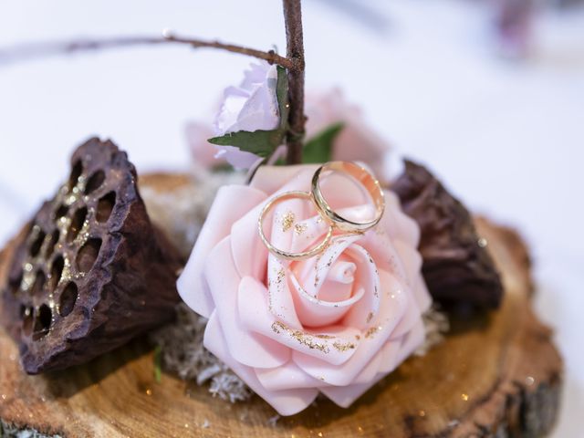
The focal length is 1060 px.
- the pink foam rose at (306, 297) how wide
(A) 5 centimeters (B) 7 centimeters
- B
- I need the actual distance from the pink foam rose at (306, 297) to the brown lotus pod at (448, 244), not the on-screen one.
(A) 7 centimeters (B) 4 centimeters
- A
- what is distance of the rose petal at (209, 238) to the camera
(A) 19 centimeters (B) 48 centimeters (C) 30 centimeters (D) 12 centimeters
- C
